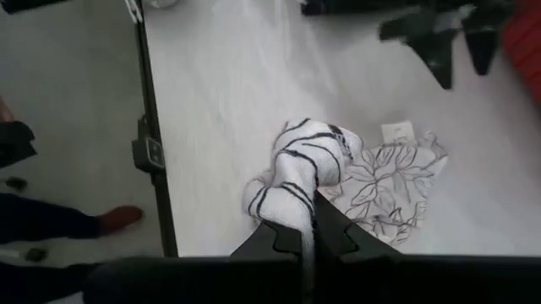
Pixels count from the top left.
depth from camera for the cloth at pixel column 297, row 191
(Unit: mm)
That's 94 mm.

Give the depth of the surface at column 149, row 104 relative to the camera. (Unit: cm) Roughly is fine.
Looks like 50 cm.

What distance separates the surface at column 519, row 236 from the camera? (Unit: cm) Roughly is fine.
Roughly 40 cm.

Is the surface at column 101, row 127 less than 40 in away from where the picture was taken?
no

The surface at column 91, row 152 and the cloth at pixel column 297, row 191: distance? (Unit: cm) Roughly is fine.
Just about 162 cm.

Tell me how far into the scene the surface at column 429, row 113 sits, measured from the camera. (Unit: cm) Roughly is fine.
Looks like 48 cm.

